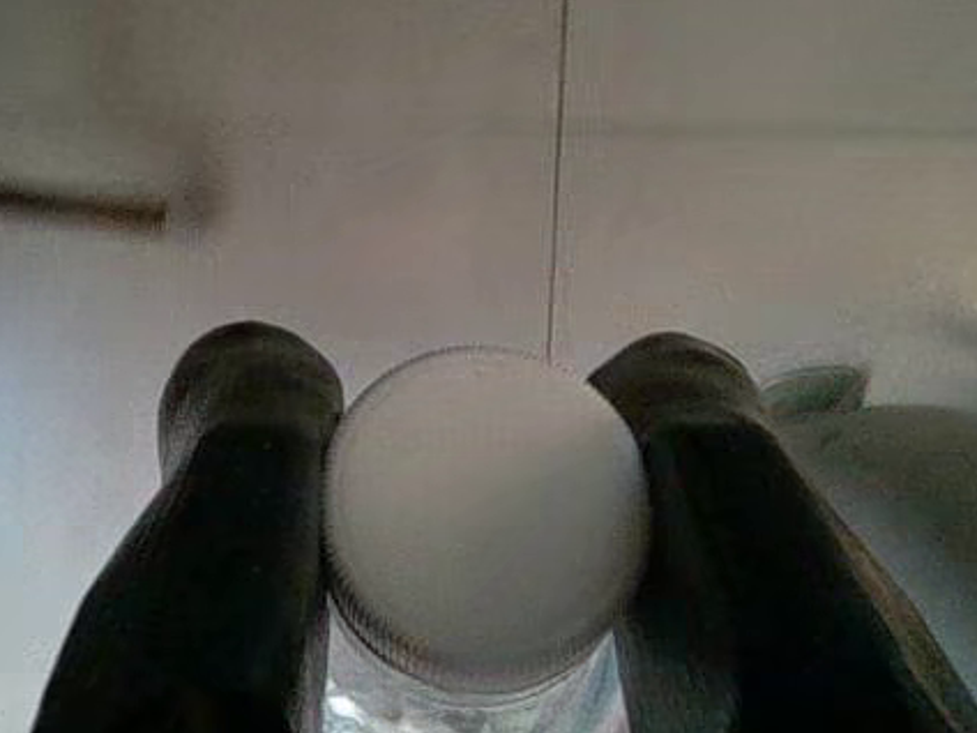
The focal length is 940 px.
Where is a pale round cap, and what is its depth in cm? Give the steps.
Position in the image: (487, 501)
Opposite edges: (486, 349), (486, 688)
Size in the image = 688 − 349 = 339 px
Actual size ≈ 2.9 cm
Depth = focal length × actual size / size in the image = 940 × 2.9 / 339 = 8.0 cm
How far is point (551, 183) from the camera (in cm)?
60.5
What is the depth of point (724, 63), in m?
0.581
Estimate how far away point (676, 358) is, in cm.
9.5
